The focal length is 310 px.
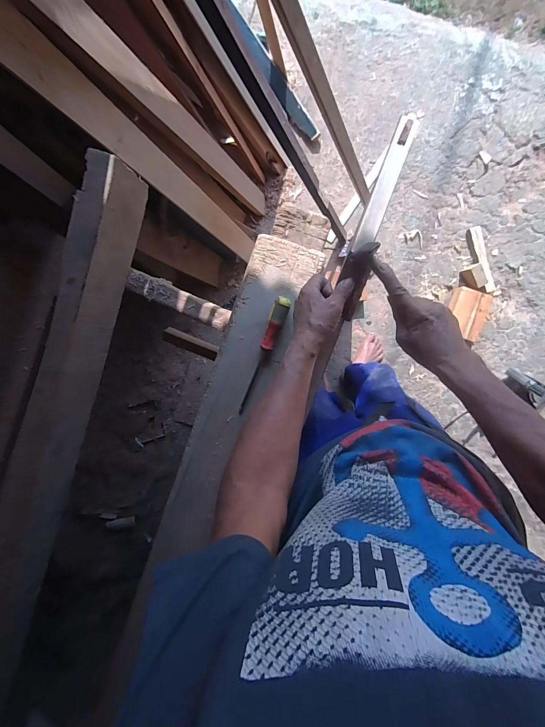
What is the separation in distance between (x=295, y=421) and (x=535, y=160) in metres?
1.525

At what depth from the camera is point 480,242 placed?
1.169 metres

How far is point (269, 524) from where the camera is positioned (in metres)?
0.315

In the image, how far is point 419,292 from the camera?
1.250m

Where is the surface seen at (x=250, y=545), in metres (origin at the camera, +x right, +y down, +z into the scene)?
(-0.019, 0.157, 0.276)

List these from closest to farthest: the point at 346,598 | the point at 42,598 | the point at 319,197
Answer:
the point at 346,598
the point at 319,197
the point at 42,598

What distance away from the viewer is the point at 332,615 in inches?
7.92

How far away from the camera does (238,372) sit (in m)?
0.602

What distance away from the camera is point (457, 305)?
46.74 inches

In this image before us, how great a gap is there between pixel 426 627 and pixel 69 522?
1.351 meters

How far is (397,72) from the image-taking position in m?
1.154

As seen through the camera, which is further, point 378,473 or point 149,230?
point 149,230

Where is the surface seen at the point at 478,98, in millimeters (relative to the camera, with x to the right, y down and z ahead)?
(802, -1033, 1130)

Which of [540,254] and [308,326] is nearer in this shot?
[308,326]

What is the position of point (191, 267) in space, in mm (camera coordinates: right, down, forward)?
(-295, -351, 1105)

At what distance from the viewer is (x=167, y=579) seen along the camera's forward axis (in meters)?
0.267

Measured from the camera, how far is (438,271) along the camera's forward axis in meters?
1.231

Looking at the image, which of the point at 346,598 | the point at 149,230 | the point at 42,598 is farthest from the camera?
the point at 42,598

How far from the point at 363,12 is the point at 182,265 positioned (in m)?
1.251

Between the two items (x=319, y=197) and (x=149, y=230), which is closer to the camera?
(x=149, y=230)

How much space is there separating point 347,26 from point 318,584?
5.812 feet

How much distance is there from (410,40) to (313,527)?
173.4 centimetres

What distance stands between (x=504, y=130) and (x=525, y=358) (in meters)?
0.894
